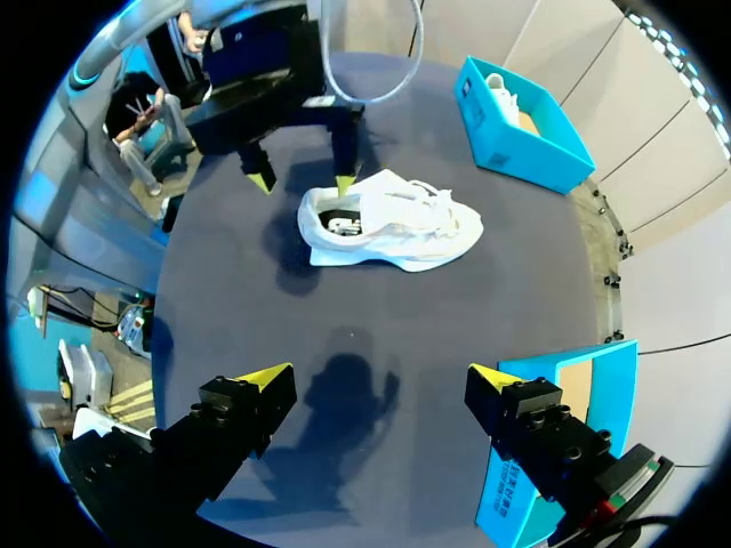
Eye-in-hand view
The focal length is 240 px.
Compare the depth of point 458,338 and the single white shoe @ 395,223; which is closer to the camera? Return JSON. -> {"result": "single white shoe @ 395,223"}
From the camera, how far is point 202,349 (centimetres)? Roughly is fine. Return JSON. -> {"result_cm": 31}
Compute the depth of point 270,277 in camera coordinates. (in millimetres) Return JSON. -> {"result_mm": 355}
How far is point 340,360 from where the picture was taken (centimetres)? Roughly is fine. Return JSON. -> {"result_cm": 34}
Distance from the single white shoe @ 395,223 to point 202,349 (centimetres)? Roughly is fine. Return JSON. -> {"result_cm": 37}
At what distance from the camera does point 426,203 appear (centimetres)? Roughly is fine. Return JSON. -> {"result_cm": 32}
